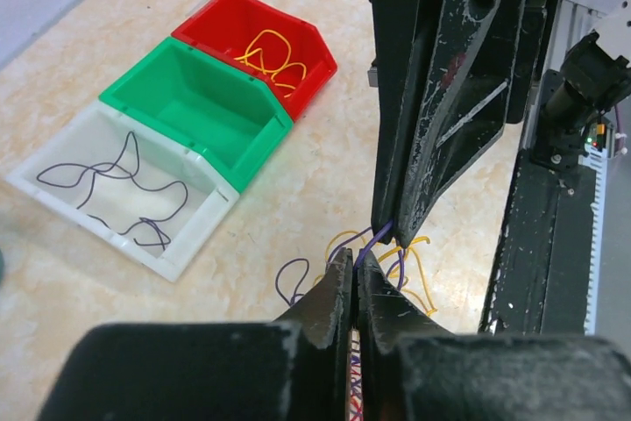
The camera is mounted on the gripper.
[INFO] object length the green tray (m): 0.185
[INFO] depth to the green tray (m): 0.519
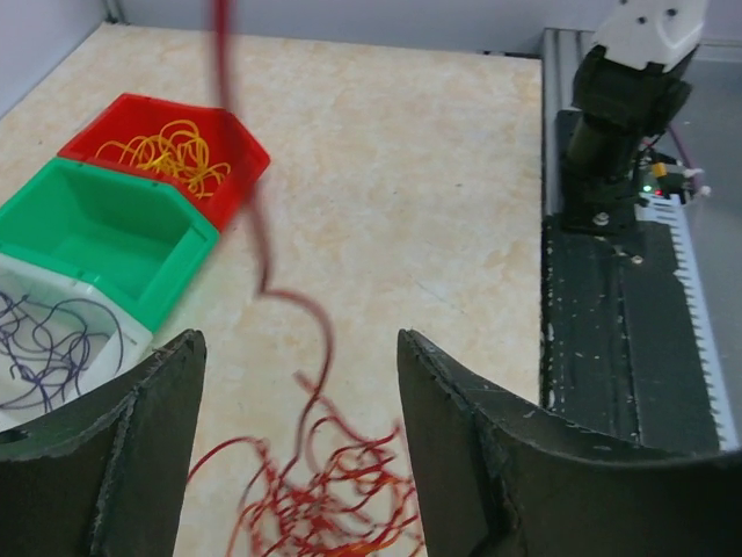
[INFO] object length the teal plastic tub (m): 0.186
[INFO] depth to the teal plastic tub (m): 0.539
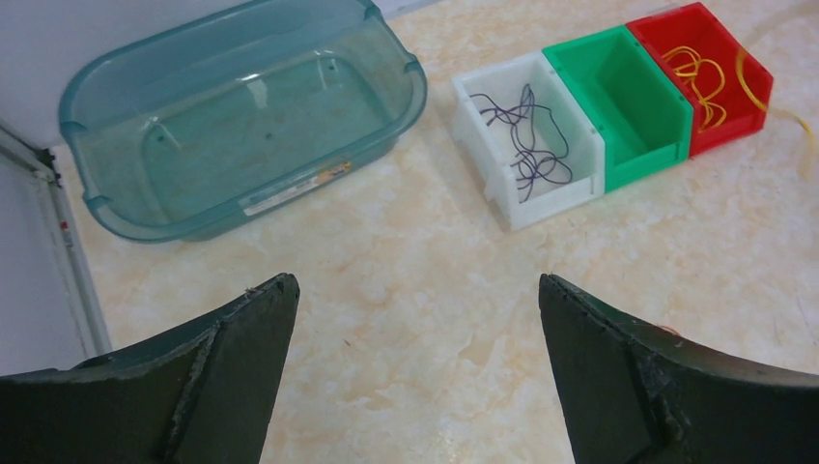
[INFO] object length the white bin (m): 0.185
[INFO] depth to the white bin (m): 0.493
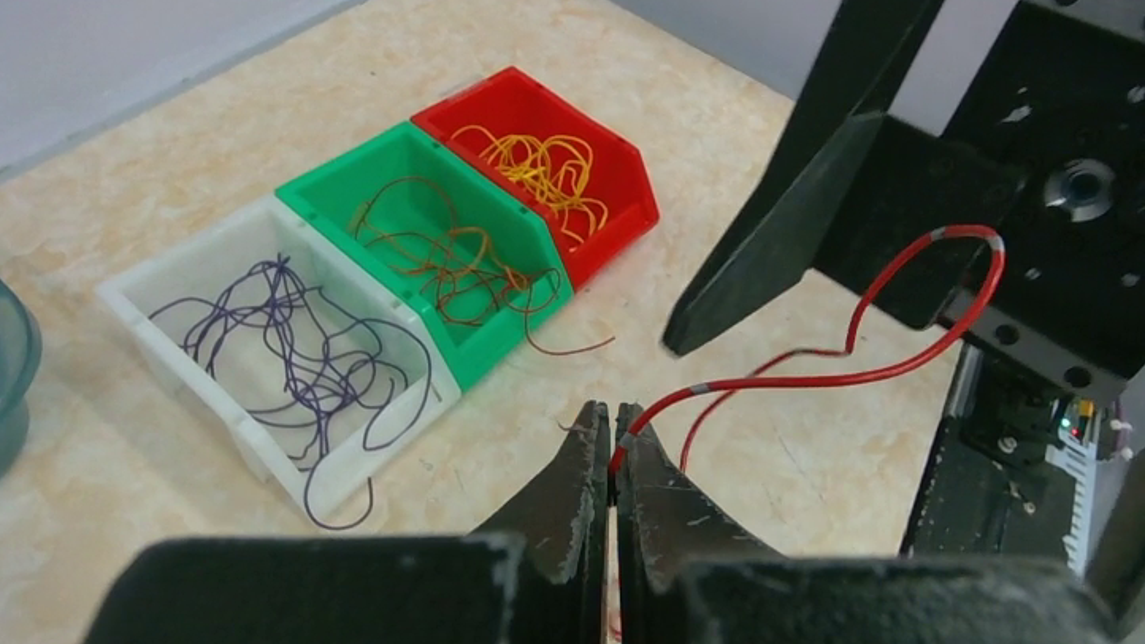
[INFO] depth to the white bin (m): 0.453
